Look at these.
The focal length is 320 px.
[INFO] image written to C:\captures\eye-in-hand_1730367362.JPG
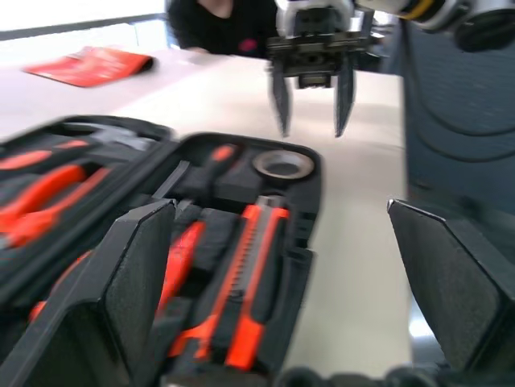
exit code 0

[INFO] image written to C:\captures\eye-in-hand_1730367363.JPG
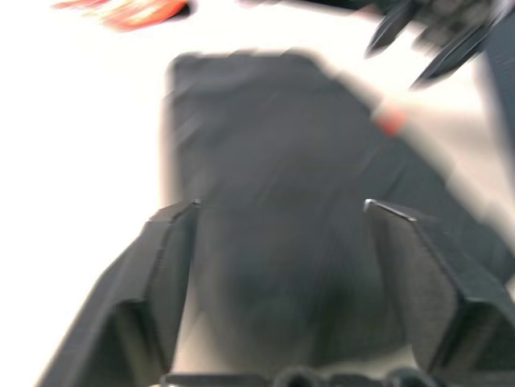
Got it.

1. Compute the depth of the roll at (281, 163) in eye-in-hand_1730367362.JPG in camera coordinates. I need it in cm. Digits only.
28.3
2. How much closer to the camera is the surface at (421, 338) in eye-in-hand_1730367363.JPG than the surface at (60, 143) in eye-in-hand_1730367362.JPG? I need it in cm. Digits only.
21.8
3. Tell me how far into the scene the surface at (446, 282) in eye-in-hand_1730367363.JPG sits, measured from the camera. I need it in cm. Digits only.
6.1
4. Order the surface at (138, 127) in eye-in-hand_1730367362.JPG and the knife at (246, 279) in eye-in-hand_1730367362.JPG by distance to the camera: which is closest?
knife at (246, 279) in eye-in-hand_1730367362.JPG
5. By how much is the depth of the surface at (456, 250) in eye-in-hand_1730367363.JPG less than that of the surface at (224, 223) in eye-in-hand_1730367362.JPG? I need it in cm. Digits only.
14.5
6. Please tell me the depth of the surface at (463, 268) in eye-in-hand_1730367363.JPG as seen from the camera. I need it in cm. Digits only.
6.3
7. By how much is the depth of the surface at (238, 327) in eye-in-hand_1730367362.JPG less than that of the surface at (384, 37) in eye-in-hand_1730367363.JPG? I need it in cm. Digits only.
10.4
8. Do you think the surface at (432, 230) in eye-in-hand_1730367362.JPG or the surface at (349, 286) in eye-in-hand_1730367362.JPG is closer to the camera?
surface at (432, 230) in eye-in-hand_1730367362.JPG
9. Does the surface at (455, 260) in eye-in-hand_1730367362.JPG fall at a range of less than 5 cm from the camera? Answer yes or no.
no
